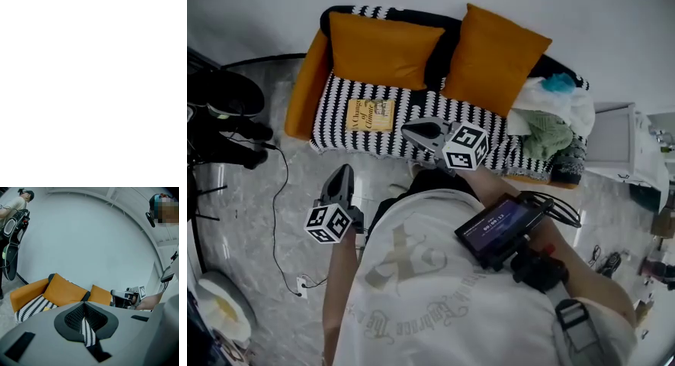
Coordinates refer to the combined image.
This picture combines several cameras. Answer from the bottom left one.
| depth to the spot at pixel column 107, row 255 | 79.7 centimeters |
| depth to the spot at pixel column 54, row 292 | 56.0 centimeters |
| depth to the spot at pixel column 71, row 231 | 61.7 centimeters |
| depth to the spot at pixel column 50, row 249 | 64.9 centimeters |
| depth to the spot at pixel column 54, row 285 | 59.4 centimeters |
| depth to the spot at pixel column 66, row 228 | 59.3 centimeters |
